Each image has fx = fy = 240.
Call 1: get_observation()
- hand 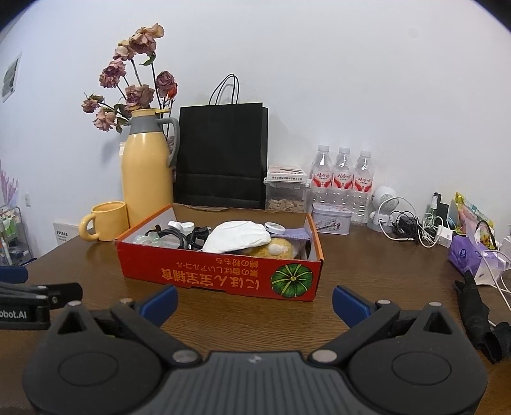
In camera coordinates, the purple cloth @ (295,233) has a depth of 423 millimetres.
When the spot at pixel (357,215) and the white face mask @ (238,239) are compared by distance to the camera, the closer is the white face mask @ (238,239).
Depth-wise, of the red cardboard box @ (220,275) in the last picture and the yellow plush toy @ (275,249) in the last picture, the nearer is the red cardboard box.
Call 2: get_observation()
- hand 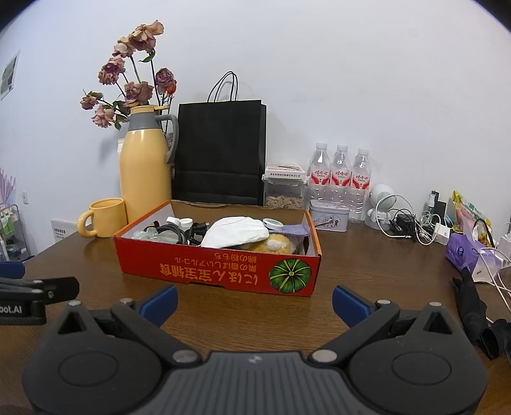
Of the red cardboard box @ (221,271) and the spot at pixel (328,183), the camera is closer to the red cardboard box @ (221,271).
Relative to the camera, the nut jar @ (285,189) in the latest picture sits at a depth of 596 millimetres.
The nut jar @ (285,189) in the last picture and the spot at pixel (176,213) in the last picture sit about 275 millimetres from each other.
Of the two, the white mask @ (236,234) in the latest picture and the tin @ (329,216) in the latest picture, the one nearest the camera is the white mask.
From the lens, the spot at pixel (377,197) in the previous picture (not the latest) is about 614 millimetres away.
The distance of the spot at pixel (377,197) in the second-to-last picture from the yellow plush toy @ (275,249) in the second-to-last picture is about 411 millimetres.
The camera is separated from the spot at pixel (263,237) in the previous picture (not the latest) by 386 millimetres.
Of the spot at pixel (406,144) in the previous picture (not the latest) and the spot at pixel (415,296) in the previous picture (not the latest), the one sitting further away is the spot at pixel (406,144) in the previous picture (not the latest).
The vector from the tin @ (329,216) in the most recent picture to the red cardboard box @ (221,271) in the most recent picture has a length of 361 millimetres.
